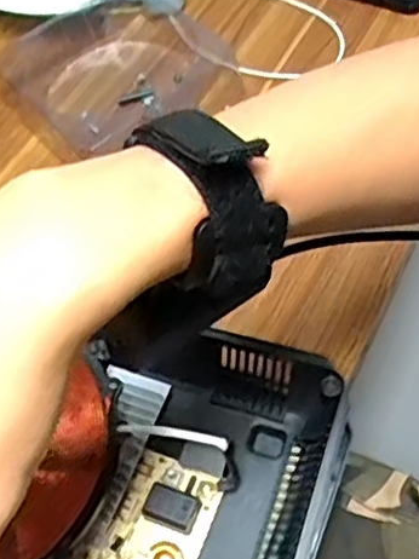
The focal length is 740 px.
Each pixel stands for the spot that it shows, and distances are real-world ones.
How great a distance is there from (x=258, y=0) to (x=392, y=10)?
0.449 feet

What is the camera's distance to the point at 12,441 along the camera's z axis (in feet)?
0.751

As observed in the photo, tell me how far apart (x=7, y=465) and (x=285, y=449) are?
26.3 cm

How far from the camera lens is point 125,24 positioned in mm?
755

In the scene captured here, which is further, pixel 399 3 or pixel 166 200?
pixel 399 3

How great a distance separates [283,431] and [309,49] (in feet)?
1.308

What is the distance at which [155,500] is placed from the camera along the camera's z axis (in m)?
0.440

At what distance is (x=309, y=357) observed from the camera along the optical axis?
45.6 cm

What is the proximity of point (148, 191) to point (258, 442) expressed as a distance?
280mm

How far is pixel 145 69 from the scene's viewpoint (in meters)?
0.707

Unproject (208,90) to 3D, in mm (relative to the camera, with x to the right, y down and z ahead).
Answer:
(0, -179, 688)

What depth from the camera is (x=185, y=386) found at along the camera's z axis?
49.1 centimetres

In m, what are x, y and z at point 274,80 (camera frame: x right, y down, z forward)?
(0.061, -0.187, 0.678)

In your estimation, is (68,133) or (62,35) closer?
(68,133)

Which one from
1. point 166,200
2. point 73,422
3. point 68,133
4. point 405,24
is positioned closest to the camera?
point 166,200

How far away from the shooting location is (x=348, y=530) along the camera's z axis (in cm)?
60.8

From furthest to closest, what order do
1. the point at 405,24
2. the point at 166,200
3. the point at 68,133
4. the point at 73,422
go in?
the point at 405,24 → the point at 68,133 → the point at 73,422 → the point at 166,200

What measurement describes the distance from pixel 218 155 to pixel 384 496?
1.598 ft

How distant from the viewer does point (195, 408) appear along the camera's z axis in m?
0.491

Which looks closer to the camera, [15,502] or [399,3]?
[15,502]

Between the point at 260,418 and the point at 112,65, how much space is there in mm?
399

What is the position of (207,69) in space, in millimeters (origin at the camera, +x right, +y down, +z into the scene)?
(-2, -199, 690)

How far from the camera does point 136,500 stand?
456 mm
